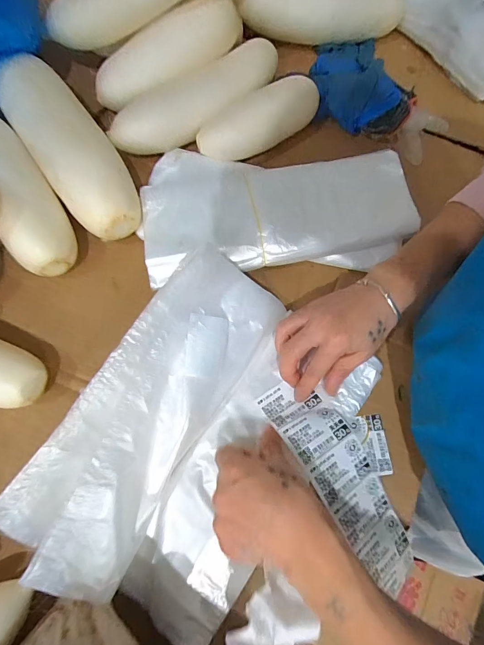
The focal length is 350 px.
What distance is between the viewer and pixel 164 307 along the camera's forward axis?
13.00 inches

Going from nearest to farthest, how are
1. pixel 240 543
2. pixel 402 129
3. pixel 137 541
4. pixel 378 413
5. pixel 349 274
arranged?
pixel 240 543
pixel 137 541
pixel 378 413
pixel 349 274
pixel 402 129

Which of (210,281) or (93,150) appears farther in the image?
(93,150)

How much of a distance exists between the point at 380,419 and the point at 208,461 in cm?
18.0

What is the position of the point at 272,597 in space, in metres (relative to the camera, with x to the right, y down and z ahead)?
(0.023, 0.204, 0.250)

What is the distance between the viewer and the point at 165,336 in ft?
1.03

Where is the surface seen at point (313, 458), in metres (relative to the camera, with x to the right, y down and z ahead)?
(0.065, 0.123, 0.308)

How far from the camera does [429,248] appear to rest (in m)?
0.32

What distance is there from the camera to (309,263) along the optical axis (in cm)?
41.0

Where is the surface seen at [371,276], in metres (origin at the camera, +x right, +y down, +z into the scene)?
(0.125, -0.044, 0.332)

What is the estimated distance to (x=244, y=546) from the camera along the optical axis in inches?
9.83

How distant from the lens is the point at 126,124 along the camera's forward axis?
0.42 m

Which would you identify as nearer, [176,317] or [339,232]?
[176,317]

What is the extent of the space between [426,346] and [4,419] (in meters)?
0.41

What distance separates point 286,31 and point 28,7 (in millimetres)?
313

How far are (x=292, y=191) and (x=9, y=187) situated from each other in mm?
285

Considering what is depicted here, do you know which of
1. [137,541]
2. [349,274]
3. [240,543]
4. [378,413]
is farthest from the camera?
[349,274]

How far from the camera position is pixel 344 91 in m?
0.45

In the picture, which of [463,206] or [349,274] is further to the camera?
[349,274]

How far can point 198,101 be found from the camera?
42.9 cm

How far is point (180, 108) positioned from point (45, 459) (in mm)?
395

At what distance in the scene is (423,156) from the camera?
45.7cm

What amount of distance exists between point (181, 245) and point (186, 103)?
0.18 meters
